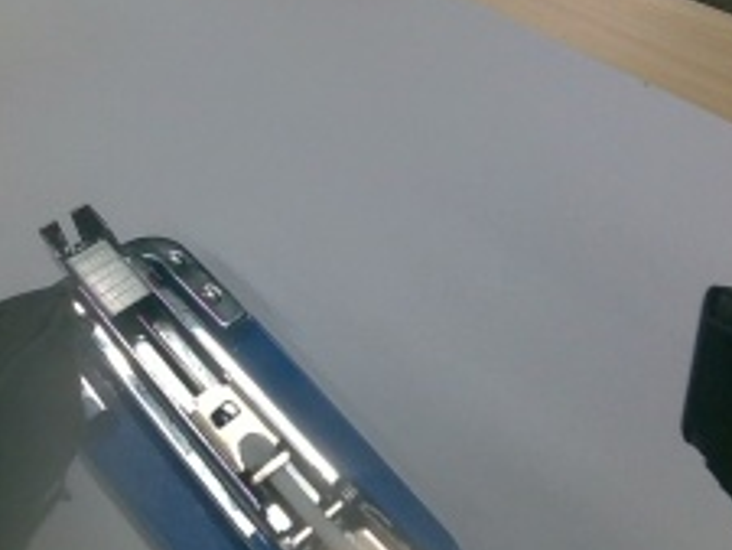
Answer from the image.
viewer distance to the surface at x=557, y=206 ... 233 mm.
the surface at x=486, y=509 camera depth ... 171 mm.
depth to the surface at x=268, y=532 ... 137 mm.
the surface at x=541, y=177 depth estimate ... 242 mm.
sensor-to-surface at x=50, y=154 distance ... 256 mm.
the surface at x=226, y=34 compared to the surface at x=34, y=431, nearer ... The surface at x=34, y=431.
